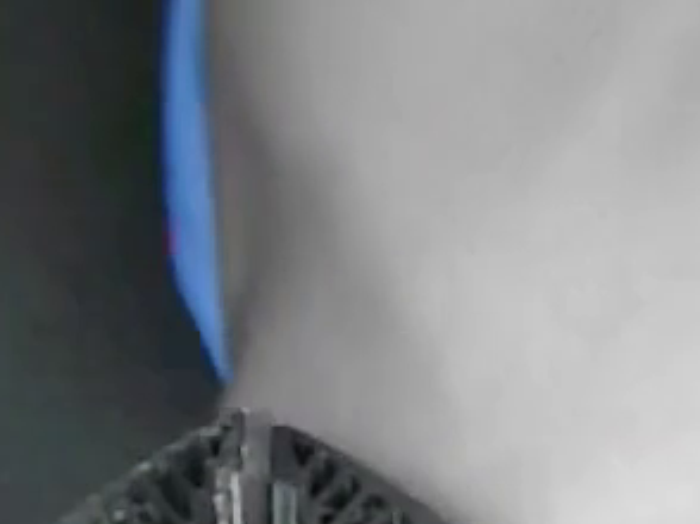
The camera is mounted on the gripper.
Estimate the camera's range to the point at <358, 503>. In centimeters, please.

11.4 cm

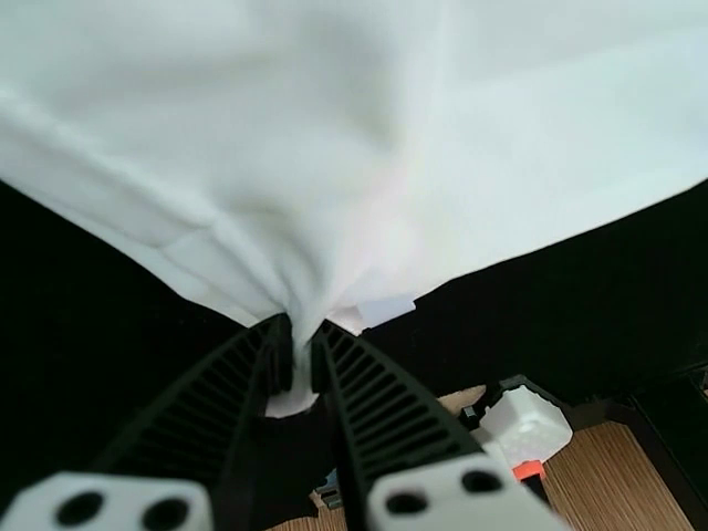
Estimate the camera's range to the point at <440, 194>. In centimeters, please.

16.7 cm

